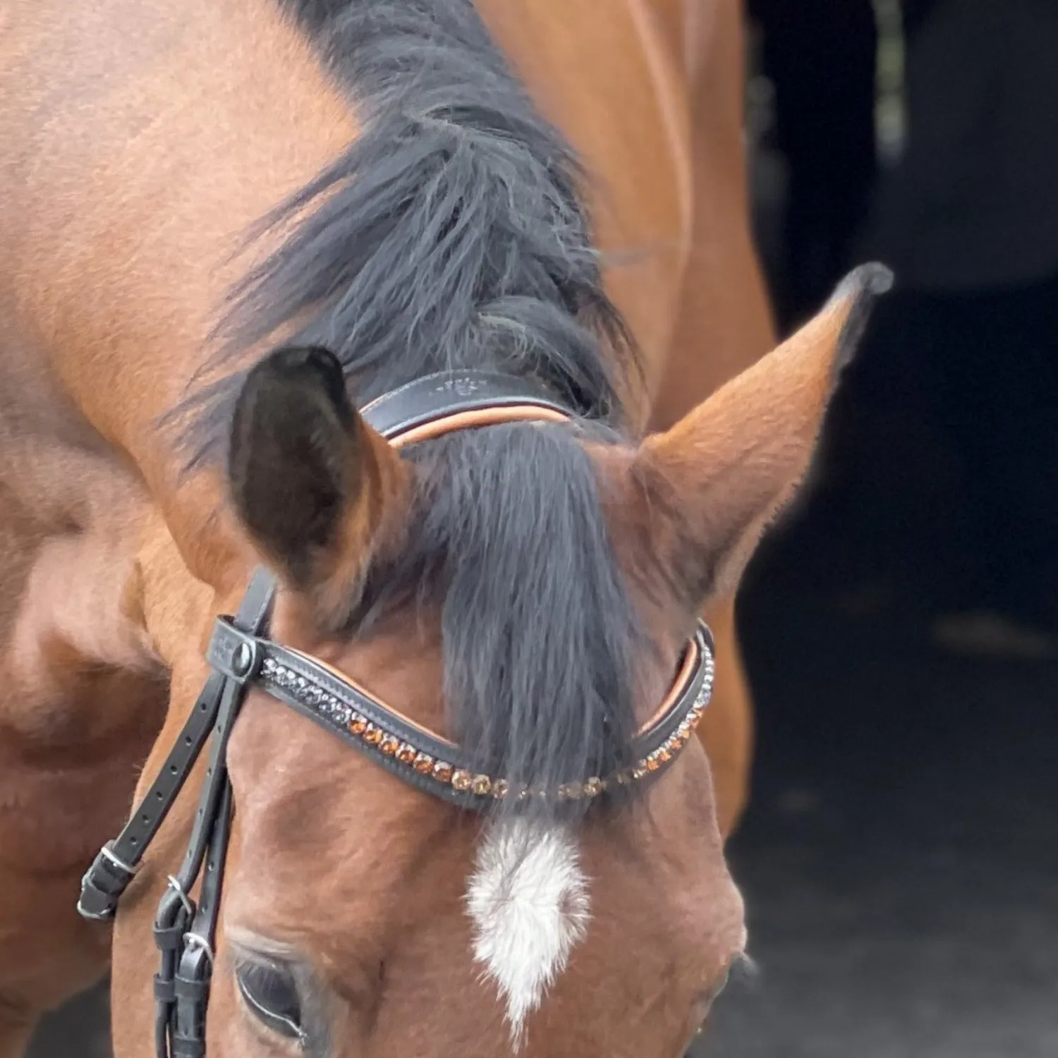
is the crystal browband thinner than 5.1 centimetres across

Yes

